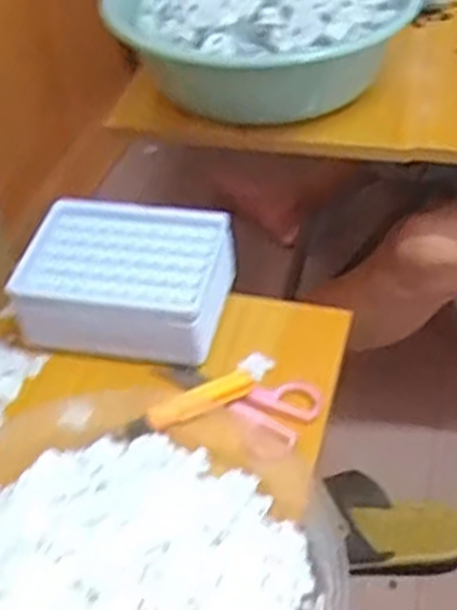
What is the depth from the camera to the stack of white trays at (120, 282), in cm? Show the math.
Opposite edges: (6, 282), (233, 282)
Actual size across the line of sight ≈ 16.0 cm
Size in pixels = 233 - 6 = 227 px
Focal length ≈ 810 px
Depth = focal length · actual size / size in pixels = 810 · 16.0 / 227 = 57.1 cm
